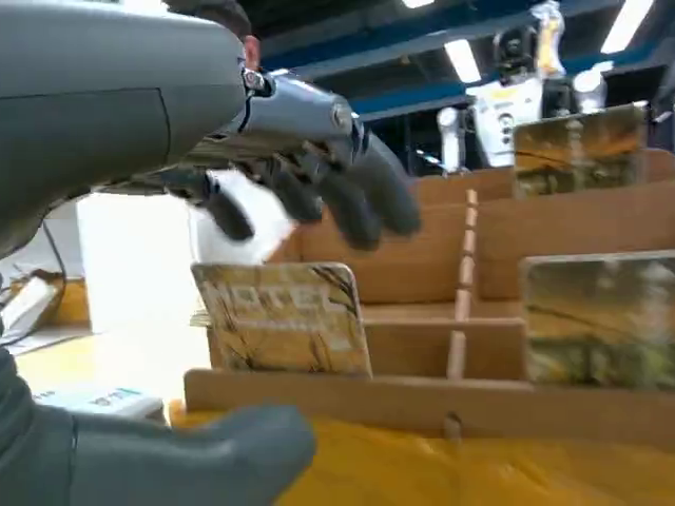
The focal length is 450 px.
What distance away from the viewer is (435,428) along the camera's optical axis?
0.118 meters

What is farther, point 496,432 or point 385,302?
point 385,302

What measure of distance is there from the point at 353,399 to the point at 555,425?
5.0cm

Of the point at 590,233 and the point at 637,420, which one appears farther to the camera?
the point at 590,233

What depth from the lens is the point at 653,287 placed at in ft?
0.307

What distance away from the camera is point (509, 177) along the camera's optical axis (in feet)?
0.745

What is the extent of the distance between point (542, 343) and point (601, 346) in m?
0.012

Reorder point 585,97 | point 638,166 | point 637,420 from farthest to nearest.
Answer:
point 585,97, point 638,166, point 637,420

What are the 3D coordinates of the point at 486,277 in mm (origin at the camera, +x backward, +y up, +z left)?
(-218, -12, -70)

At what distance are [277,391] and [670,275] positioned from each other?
100 mm

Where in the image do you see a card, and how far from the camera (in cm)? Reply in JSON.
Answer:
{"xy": [283, 317], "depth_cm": 12.7}

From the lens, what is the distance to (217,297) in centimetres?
13.2

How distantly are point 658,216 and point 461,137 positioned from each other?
5.113 feet

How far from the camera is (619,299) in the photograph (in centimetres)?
9.7

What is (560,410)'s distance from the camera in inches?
4.22

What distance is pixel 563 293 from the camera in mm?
99

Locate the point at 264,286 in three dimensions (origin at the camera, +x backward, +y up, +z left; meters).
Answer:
(-0.125, -0.009, 0.021)

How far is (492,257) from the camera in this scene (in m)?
0.216
